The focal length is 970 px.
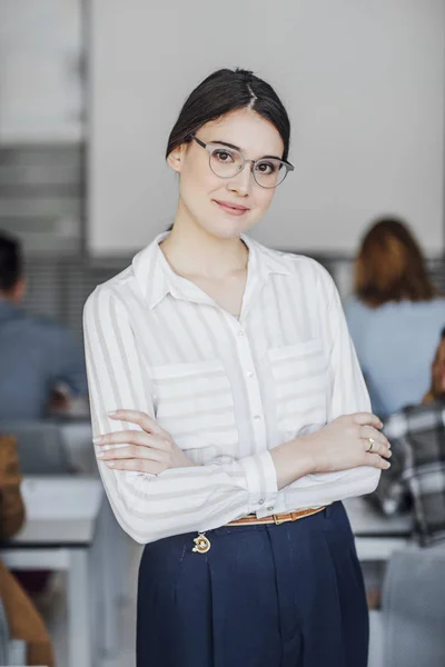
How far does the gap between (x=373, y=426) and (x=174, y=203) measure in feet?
2.34

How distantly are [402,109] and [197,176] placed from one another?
3.34 m

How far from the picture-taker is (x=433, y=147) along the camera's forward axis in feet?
15.6

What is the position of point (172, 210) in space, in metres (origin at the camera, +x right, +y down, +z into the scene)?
(-0.11, -0.27, 2.14)

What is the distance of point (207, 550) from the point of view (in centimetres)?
136

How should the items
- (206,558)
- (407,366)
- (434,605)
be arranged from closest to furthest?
(206,558) < (434,605) < (407,366)

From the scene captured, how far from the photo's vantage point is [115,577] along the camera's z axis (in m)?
3.60

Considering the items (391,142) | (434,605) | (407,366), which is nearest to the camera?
(434,605)

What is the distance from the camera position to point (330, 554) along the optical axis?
142 cm

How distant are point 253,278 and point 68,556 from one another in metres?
1.38

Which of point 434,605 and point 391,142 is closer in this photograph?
point 434,605

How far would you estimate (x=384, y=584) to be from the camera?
2.21 metres

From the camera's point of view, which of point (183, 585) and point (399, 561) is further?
point (399, 561)

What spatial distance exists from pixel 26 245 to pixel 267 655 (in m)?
4.34

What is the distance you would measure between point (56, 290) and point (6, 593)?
3231 mm

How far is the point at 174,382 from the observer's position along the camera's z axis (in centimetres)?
135

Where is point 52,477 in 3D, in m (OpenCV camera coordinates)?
(-0.58, 0.49, 3.31)

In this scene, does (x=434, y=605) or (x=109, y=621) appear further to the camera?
(x=109, y=621)

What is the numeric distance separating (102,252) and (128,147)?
64 cm

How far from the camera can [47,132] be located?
5461 millimetres

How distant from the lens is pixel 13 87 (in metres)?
5.33

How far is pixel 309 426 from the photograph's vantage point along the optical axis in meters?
1.43

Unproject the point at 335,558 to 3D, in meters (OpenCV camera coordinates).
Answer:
(0.17, 0.33, 1.43)
